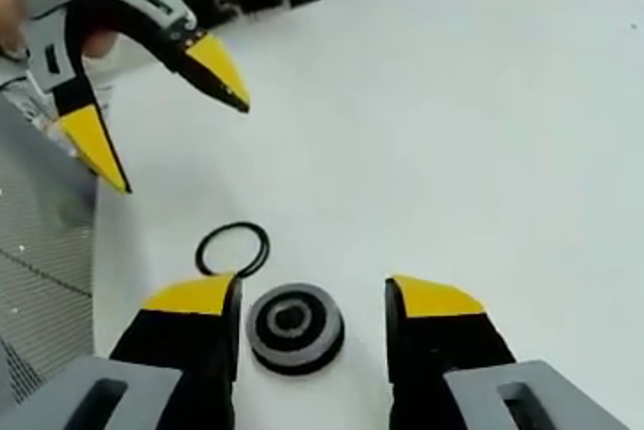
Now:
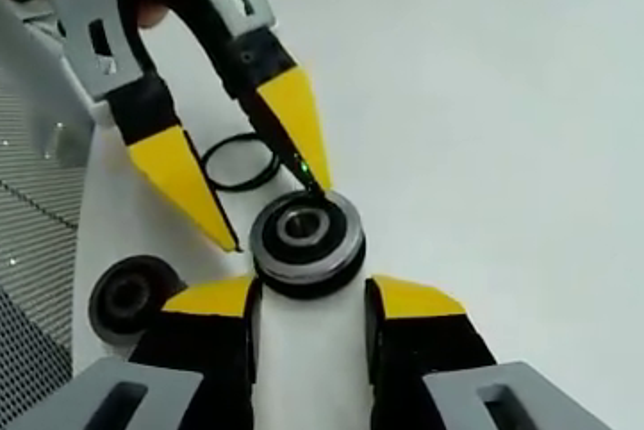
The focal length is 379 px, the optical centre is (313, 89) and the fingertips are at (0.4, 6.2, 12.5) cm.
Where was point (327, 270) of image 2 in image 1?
[311, 354]
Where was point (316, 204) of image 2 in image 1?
[301, 298]
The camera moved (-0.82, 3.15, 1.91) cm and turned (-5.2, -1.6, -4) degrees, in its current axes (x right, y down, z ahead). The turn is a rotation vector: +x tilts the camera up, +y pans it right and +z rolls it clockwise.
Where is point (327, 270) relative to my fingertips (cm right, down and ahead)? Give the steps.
Match in image 1: (311, 354)
Lens distortion: too large to triangulate
Depth by eye ≈ 11.6 cm
Right of the camera ≈ 0.4 cm
Down from the camera ≈ 6.0 cm
From the fingertips = (right, down, depth) - fingertips = (0.4, 6.0, 11.6) - (0.4, 6.2, 12.5) = (0.0, -0.2, -0.9) cm
Between the fingers? yes
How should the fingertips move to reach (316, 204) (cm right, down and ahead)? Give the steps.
Match in image 1: (301, 298)
Lens distortion: too large to triangulate
Depth by eye ≈ 13.5 cm
Right of the camera = (x - centre x) * depth / focal length = (316 - 313) * 13.5 / 379 = 0.1 cm
Down from the camera = (y - centre y) * depth / focal length = (204 - 89) * 13.5 / 379 = 4.1 cm
From the fingertips = (right, down, depth) - fingertips = (0.1, 4.1, 13.5) - (0.4, 6.2, 12.5) = (-0.3, -2.1, 1.0) cm
Between the fingers? no
